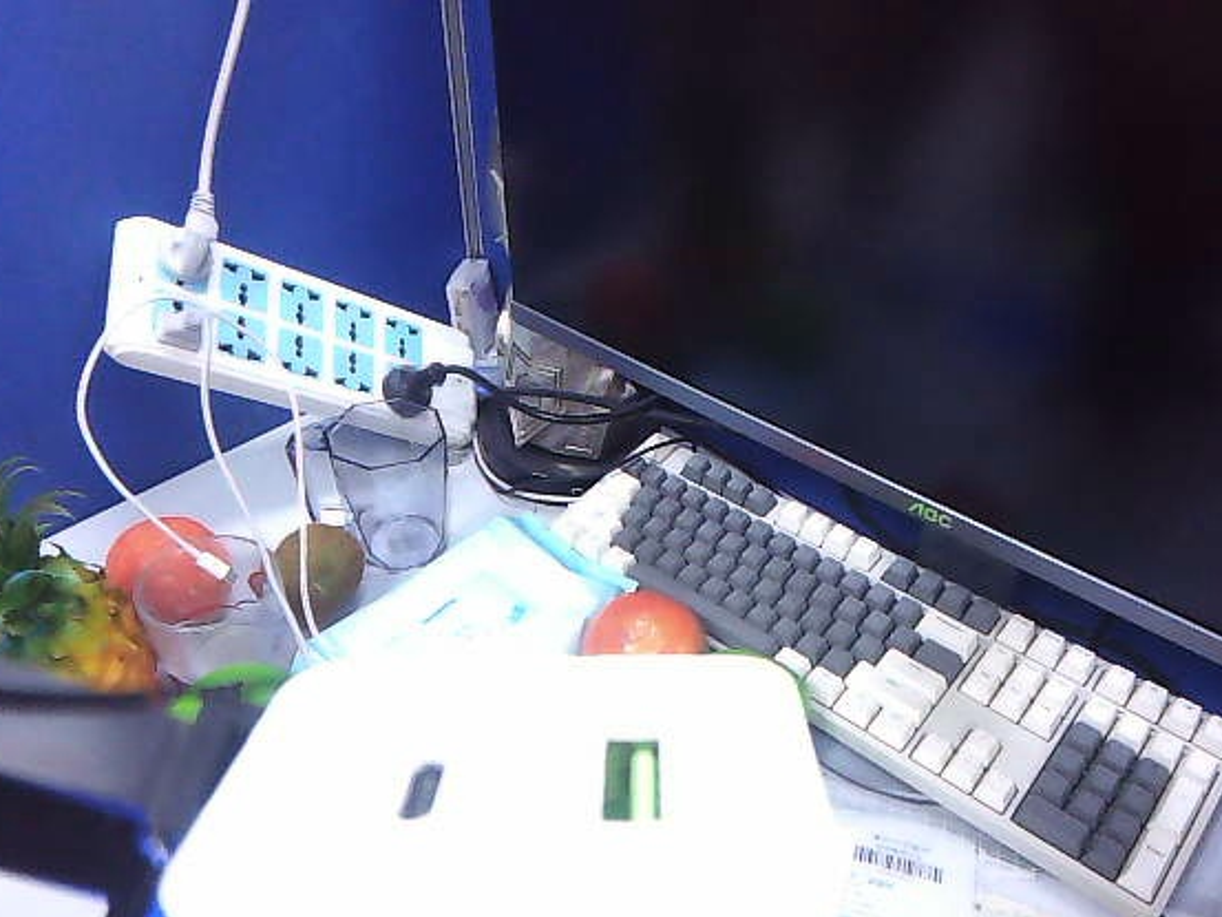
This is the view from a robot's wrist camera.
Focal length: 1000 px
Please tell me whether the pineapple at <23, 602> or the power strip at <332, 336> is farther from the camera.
The power strip
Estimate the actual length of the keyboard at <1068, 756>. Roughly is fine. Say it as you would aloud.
Seventeen inches
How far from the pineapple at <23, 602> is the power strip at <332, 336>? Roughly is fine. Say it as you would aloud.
Twelve inches
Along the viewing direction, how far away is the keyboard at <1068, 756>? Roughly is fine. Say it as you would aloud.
Twenty-three inches
